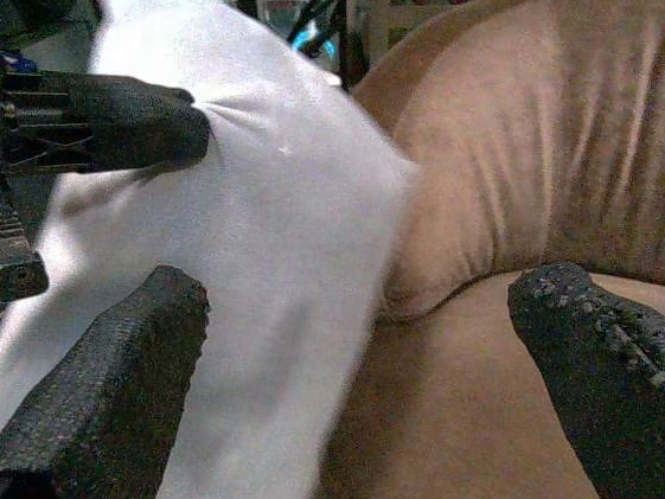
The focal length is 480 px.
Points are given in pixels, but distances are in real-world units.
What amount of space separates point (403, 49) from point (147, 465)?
59.1 centimetres

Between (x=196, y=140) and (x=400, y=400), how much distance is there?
41.9 centimetres

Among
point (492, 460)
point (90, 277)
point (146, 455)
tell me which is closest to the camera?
point (146, 455)

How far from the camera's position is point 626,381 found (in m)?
0.070

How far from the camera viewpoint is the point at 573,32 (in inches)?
23.35

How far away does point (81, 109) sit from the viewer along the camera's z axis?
0.151 m

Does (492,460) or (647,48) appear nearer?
(492,460)

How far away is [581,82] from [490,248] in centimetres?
23.2

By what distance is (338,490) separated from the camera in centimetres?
49.5

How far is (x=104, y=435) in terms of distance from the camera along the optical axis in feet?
0.196

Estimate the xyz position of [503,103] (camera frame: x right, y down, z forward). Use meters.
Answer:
(0.205, -0.176, 0.583)

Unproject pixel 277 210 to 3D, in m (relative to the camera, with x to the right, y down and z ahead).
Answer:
(-0.023, -0.016, 0.203)

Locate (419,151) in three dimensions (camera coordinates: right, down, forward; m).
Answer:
(0.096, -0.109, 0.536)

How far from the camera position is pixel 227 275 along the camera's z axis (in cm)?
19.1

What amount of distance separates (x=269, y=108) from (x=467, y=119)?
41.3cm

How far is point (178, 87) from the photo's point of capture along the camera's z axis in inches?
7.67

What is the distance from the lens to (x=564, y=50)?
59.4 centimetres

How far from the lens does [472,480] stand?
1.480 ft

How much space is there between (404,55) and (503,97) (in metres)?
0.129

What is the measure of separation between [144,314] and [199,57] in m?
0.174

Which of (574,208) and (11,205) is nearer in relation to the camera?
(11,205)

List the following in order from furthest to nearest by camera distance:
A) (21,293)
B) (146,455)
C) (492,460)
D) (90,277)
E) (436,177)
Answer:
(436,177), (492,460), (90,277), (21,293), (146,455)

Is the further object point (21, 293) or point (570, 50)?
point (570, 50)
